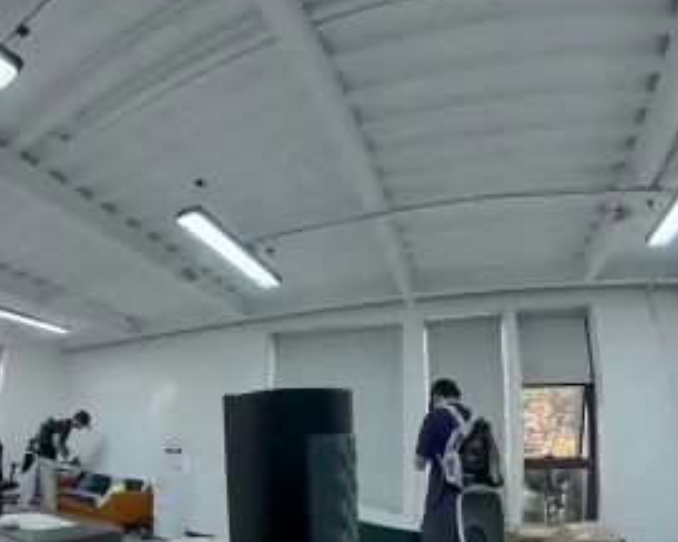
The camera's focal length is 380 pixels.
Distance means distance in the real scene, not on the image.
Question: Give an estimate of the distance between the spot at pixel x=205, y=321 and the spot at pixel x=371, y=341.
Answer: Approximately 6.8ft.

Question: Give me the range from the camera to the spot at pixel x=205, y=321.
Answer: The spot at pixel x=205, y=321 sits about 14.8ft away.

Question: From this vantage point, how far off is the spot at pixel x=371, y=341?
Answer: 13.3ft from the camera.

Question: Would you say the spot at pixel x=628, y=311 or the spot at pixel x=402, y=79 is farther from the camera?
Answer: The spot at pixel x=628, y=311, it's more distant.

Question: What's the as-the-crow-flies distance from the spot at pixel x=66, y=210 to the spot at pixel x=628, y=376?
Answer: They're about 15.9ft apart.

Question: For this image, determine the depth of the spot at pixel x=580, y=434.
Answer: It's roughly 10.4ft from the lens.

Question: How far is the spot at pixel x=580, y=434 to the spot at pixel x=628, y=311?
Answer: Approximately 4.3ft.

